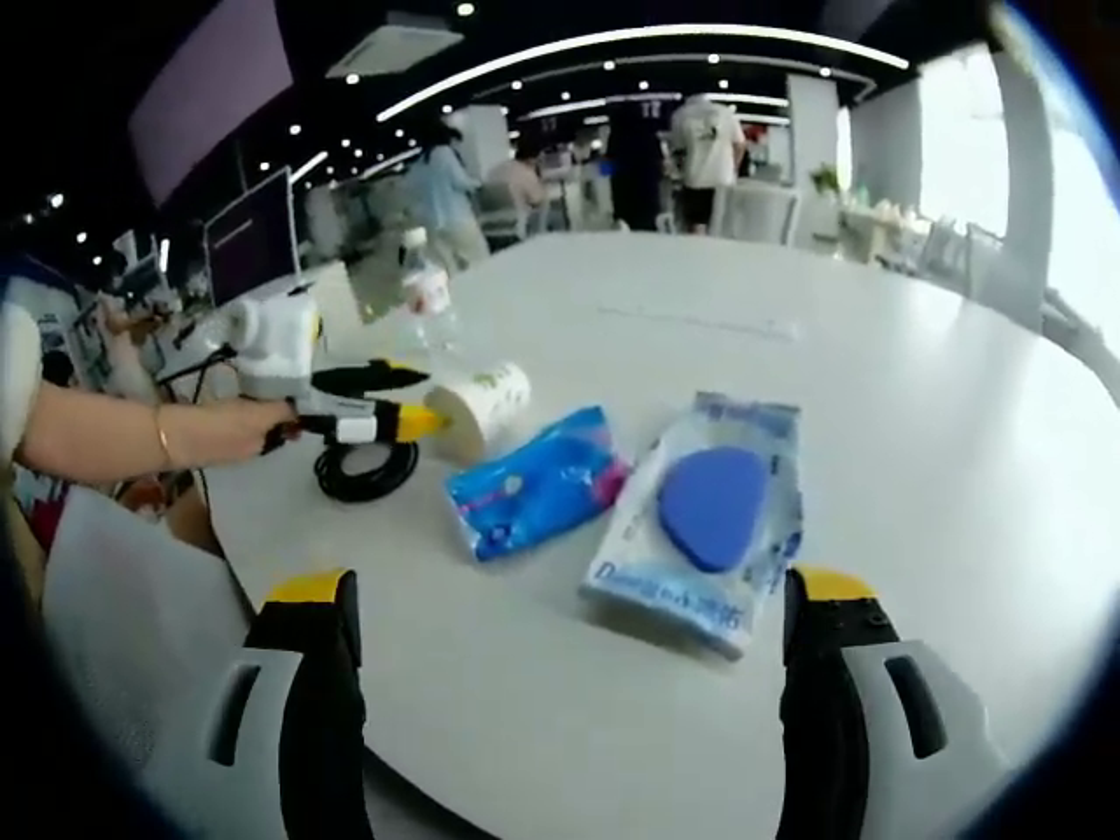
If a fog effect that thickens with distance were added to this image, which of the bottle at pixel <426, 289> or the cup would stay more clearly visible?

the cup

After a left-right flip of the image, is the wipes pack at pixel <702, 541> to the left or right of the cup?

left

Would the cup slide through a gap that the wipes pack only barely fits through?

yes

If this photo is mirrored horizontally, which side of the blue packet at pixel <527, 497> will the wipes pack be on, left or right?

left

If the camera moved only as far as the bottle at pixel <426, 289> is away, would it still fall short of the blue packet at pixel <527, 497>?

no

